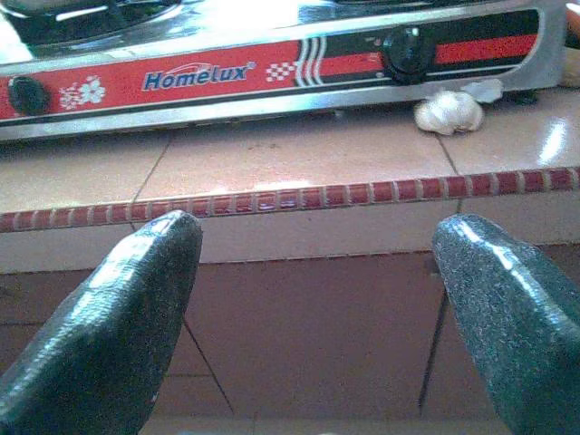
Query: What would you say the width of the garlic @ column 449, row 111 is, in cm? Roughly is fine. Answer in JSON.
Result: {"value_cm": 4}
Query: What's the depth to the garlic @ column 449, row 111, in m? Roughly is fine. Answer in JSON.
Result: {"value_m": 0.32}
